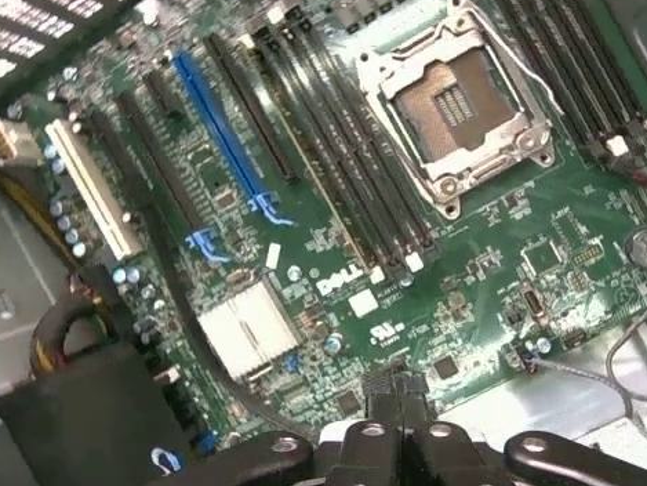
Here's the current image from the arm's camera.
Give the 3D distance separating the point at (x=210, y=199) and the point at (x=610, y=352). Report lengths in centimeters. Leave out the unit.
22.8
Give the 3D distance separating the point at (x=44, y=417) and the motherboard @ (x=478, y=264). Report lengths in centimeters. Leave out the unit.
21.3
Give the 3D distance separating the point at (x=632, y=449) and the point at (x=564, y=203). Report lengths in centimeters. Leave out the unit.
12.4
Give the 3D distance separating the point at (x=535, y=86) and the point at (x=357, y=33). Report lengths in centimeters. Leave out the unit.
9.8
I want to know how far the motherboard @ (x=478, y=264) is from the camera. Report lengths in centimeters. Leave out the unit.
28.7
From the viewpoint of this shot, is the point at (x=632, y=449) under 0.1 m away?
No.
